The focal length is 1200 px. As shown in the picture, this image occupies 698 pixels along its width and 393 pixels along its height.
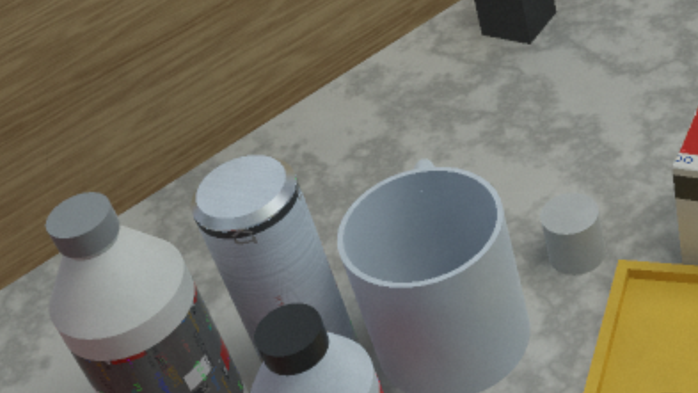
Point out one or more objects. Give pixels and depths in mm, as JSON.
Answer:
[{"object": "can", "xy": [267, 242], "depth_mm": 594}, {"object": "bottle", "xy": [144, 340], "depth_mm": 589}]

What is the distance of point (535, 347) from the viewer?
0.65 metres

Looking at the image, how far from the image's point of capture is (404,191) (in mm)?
653

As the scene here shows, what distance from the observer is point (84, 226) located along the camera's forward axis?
569 millimetres

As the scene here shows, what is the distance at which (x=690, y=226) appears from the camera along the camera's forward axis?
2.088 feet

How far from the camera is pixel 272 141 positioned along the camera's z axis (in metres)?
0.85

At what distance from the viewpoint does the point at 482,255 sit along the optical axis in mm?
588

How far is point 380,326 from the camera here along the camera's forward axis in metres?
0.62

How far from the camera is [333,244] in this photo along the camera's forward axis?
2.474 feet

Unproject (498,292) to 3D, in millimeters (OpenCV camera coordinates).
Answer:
(76, 49, 609)

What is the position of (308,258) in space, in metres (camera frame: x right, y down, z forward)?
(-0.020, 0.031, 0.616)
